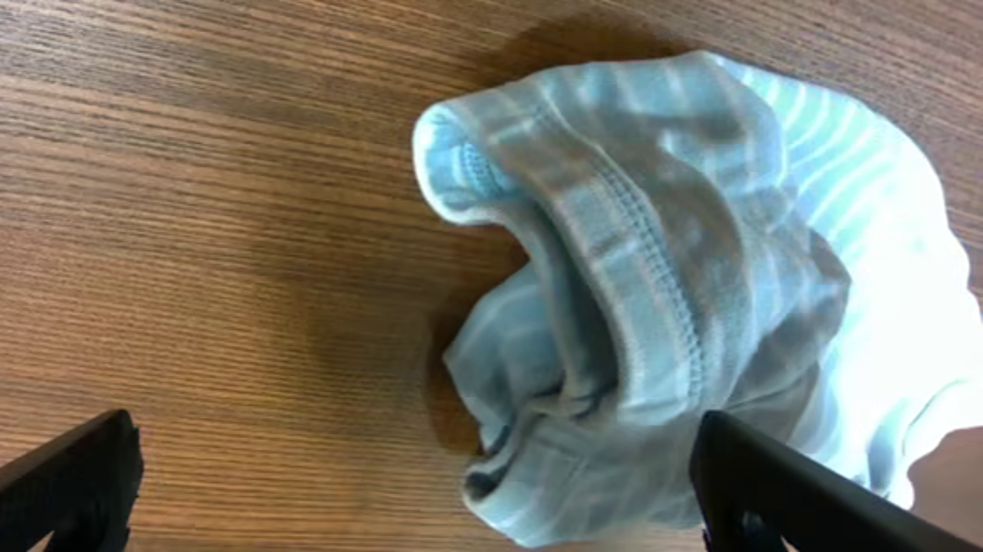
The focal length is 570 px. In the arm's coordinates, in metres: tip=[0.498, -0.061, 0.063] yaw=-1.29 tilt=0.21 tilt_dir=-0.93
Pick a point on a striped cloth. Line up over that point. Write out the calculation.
Striped cloth: at (714, 199)
Spot straight below the gripper: (370, 260)
Gap right in the picture ≈ 0.071 m
Gap up in the picture ≈ 0.029 m
Picture right, in the arm's axes = (cos(yaw), sin(yaw)) = (cos(-1.29), sin(-1.29)) = (0.277, -0.961)
Picture up, in the arm's axes = (-sin(yaw), cos(yaw)) = (0.961, 0.277)
Move = gap right × picture right + gap up × picture up = 0.071 × (0.277, -0.961) + 0.029 × (0.961, 0.277) = (0.048, -0.060) m
New position = tip + move = (0.498, -0.061) + (0.048, -0.060) = (0.546, -0.121) m
Length of the move = √(0.048² + (-0.060)²) = 0.077 m
Lined up already (within 0.02 m)? 0.077 ≥ 0.02, so no
